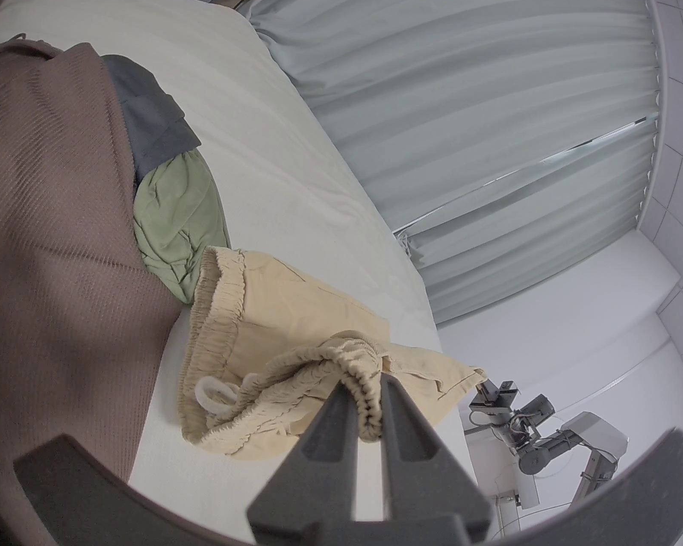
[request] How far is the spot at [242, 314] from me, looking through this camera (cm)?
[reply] roughly 18.1 cm
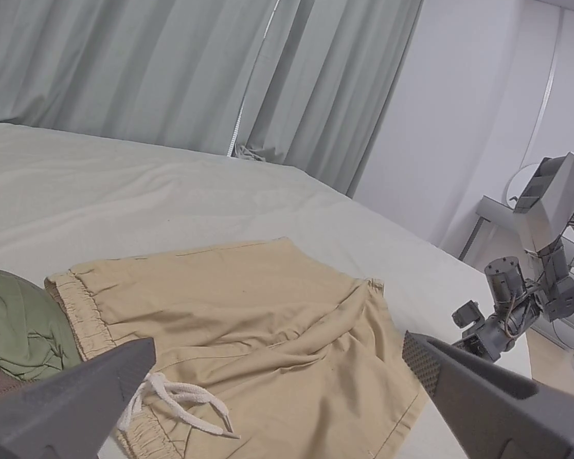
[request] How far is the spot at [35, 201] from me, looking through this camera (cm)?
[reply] roughly 35.4 cm
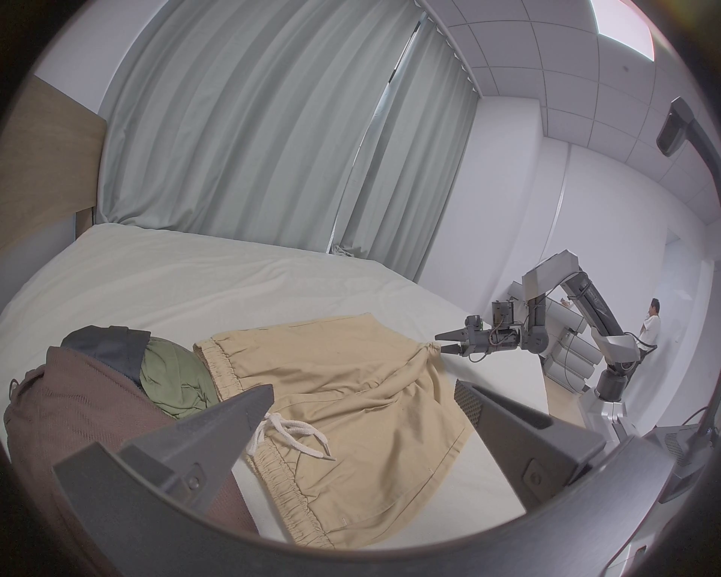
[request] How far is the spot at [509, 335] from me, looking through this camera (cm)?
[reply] roughly 39.5 cm
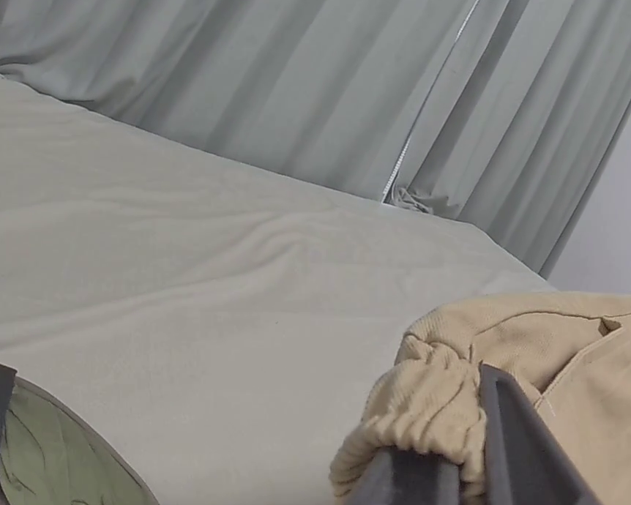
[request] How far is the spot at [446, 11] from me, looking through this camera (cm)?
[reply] roughly 106.3 cm
